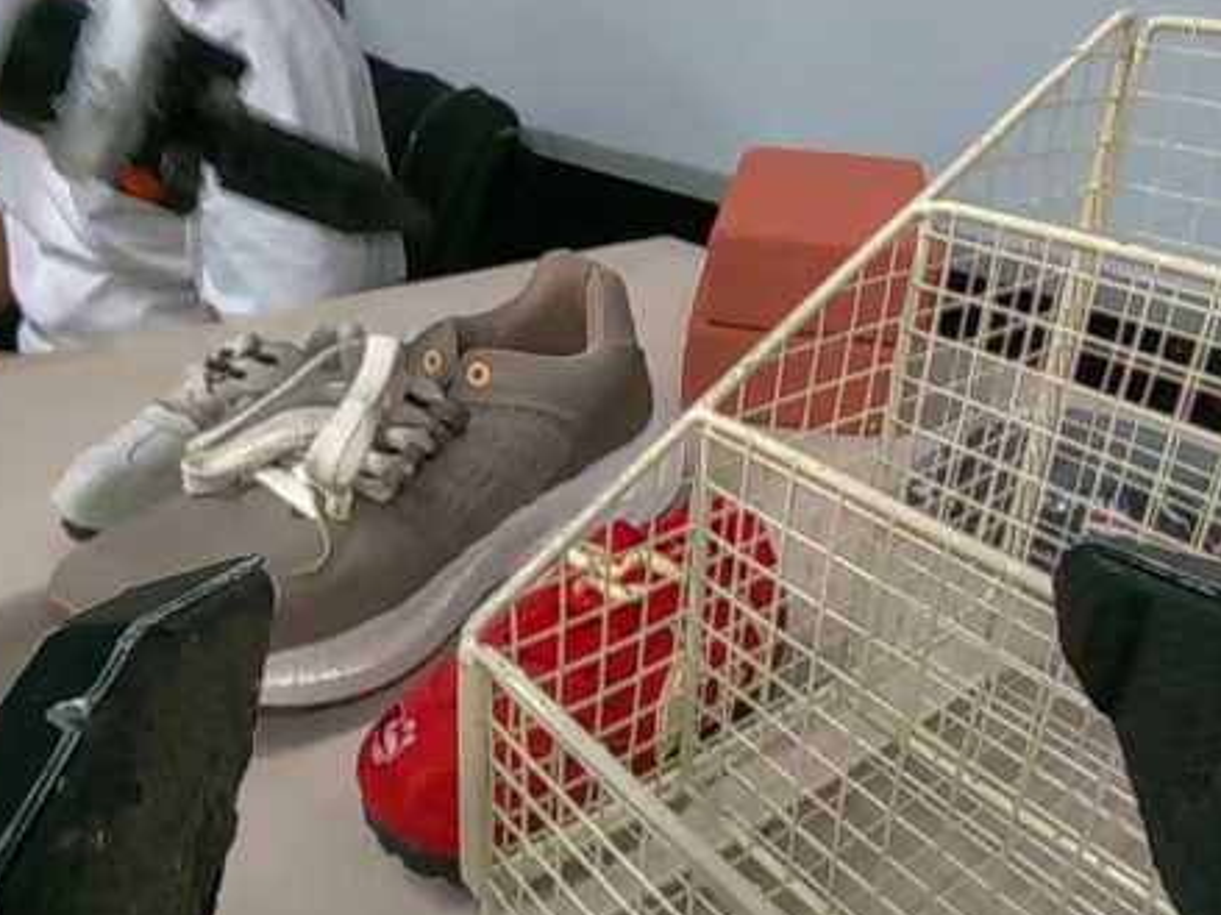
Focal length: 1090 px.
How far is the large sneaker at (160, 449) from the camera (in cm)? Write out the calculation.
True size ≈ 11.5 cm
Endpoints: (65, 525), (292, 346)
Size in pixels = √((292 - 65)² + (525 - 346)²) = 289 px
Depth = focal length × true size / size in pixels = 1090 × 11.5 / 289 = 43.4 cm
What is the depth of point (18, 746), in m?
0.064
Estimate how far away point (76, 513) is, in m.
0.430
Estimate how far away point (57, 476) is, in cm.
48.5
